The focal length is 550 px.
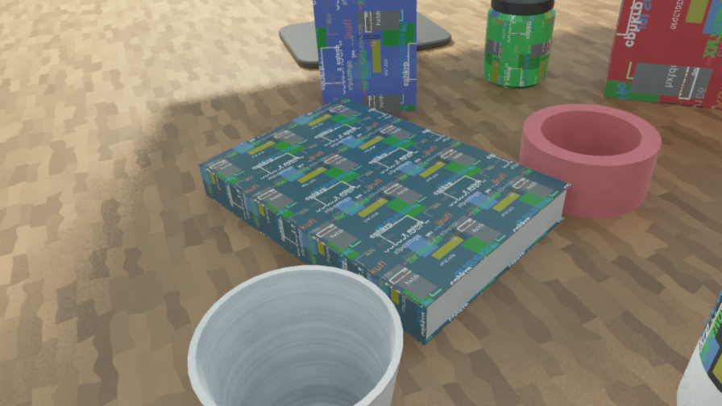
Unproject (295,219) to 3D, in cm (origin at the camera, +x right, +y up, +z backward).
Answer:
(-4.7, -1.2, -39.2)

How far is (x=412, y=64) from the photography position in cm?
56.4

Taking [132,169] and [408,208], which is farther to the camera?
[132,169]

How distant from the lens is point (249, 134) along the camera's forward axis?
0.573 meters

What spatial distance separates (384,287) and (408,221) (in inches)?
2.46

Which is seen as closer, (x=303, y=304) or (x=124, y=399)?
(x=303, y=304)

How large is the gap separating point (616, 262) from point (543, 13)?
31.0cm

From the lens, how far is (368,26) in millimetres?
543

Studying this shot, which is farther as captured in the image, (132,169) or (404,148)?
(132,169)

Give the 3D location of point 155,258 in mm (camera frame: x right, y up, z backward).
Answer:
(-156, -42, -416)

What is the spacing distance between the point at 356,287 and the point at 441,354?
0.334 feet

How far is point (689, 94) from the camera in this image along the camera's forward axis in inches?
22.14

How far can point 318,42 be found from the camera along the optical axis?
1.812 feet

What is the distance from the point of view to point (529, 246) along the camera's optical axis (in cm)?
40.2

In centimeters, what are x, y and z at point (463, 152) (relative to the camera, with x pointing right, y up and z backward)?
(8.5, 4.2, -45.5)

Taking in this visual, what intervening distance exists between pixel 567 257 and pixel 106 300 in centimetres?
32.5

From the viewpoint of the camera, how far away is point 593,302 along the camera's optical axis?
0.356 metres

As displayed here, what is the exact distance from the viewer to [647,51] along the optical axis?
1.821 feet

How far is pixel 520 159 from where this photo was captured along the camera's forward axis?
459 millimetres

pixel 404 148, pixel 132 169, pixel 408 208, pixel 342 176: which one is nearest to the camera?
pixel 408 208

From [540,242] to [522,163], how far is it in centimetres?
7.7

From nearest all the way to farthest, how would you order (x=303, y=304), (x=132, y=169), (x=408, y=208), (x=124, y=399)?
(x=303, y=304)
(x=124, y=399)
(x=408, y=208)
(x=132, y=169)
